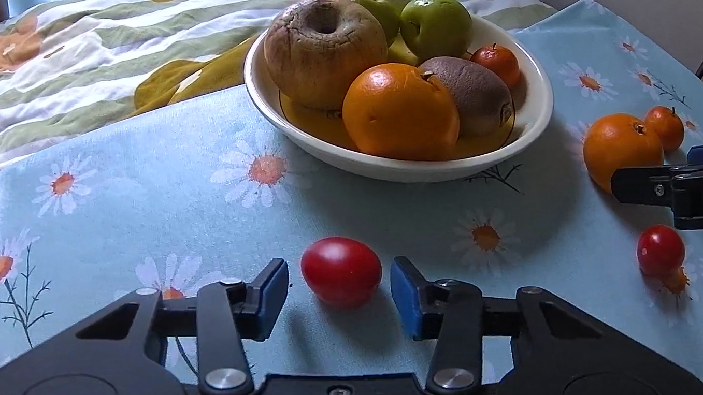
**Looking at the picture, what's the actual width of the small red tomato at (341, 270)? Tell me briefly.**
Approximately 3 centimeters.

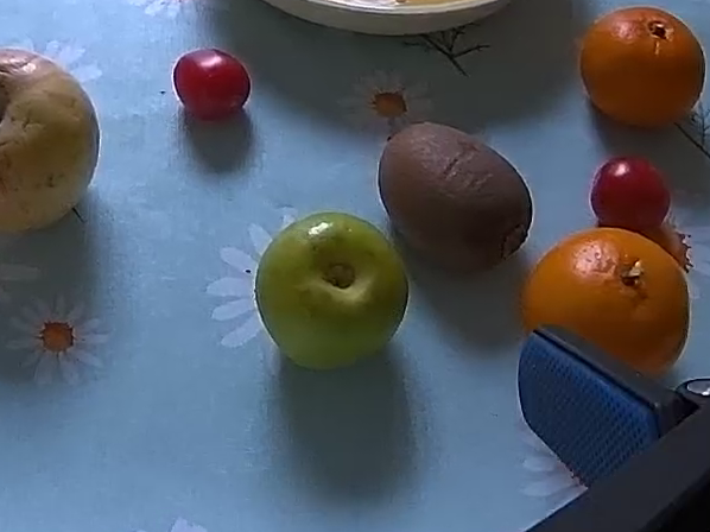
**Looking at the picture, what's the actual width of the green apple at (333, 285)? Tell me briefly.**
Approximately 5 centimeters.

